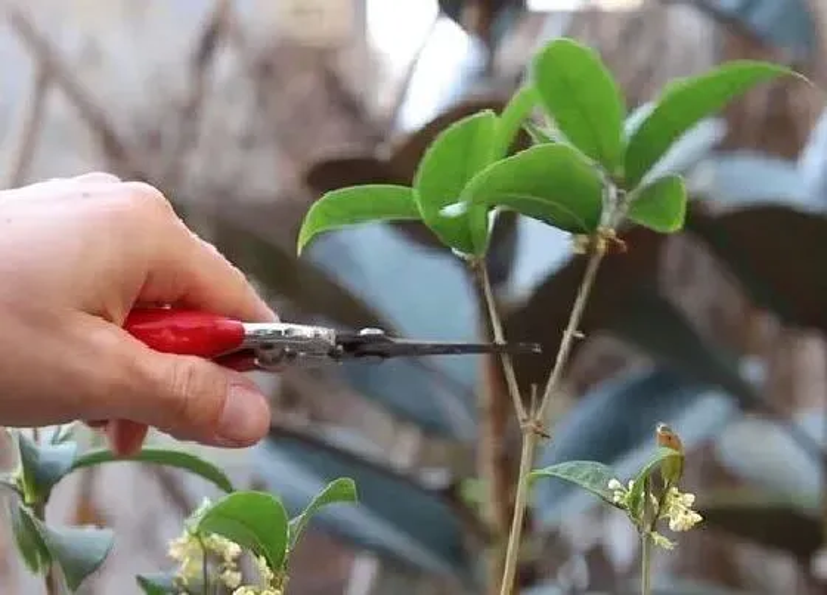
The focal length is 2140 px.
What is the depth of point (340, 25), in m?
1.307
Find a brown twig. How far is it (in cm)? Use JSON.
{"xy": [74, 93], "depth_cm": 120.0}
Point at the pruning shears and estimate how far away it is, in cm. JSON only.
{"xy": [284, 340], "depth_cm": 64.0}
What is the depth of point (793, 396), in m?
1.402
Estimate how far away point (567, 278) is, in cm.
93.8
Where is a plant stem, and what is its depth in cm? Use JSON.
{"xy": [570, 331], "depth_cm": 61.9}
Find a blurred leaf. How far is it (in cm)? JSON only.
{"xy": [378, 505], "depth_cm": 99.7}
